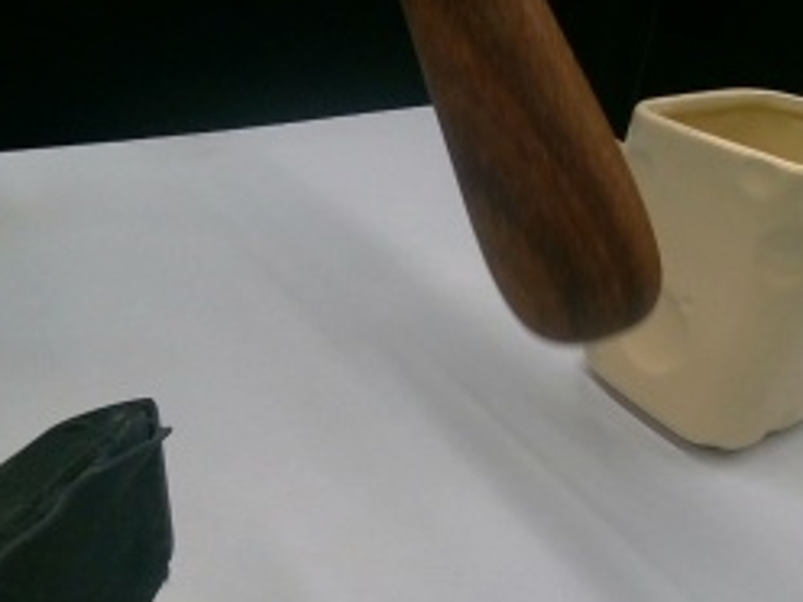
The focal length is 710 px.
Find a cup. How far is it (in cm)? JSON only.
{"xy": [788, 186], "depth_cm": 19.8}
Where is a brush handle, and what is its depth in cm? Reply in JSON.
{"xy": [548, 192], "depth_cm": 12.2}
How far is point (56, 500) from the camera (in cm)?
6.7
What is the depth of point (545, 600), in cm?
20.5
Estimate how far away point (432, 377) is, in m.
0.291
